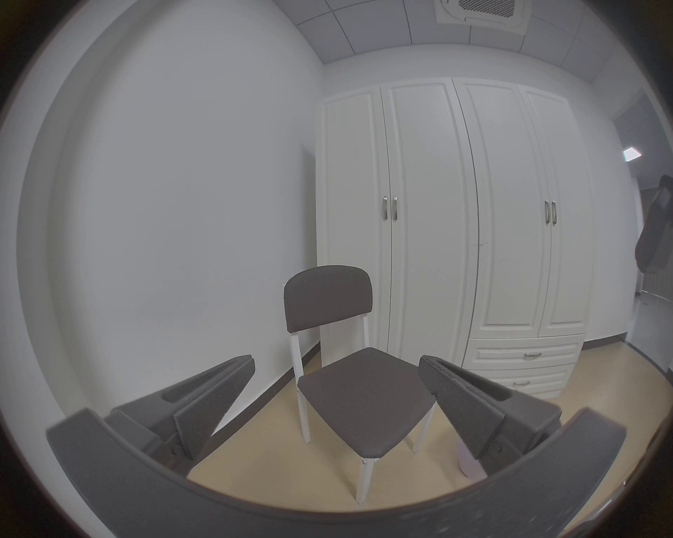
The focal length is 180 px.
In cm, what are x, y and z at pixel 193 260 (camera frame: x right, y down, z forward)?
(-52.3, -3.6, 56.3)

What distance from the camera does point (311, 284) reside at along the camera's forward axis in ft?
1.962

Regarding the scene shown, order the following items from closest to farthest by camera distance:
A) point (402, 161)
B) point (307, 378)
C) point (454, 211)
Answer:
point (307, 378), point (454, 211), point (402, 161)

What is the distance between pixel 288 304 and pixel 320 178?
2.339ft

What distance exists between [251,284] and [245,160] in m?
0.607

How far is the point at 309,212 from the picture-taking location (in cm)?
128.8

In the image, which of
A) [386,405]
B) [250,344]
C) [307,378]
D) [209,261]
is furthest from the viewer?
[250,344]

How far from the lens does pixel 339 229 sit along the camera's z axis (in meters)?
0.915

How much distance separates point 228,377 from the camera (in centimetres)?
6.7

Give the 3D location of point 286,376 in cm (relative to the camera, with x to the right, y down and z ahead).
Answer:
(-32.1, 69.2, 105.5)

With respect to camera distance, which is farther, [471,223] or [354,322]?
[354,322]

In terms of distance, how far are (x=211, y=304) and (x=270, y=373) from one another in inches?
21.95

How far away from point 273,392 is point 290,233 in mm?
979

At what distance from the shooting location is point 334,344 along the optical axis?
1.007 metres

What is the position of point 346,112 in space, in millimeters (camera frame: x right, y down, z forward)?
(56, -874, 807)

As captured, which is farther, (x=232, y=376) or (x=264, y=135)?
(x=264, y=135)

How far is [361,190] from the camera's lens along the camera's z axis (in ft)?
2.761

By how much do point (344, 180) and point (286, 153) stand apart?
475 mm

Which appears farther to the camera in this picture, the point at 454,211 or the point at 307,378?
the point at 454,211

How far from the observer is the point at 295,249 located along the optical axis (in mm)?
1148

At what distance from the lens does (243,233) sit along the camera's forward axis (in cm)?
77.8

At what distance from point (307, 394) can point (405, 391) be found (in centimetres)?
30.0

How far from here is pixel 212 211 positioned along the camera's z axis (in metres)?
0.623
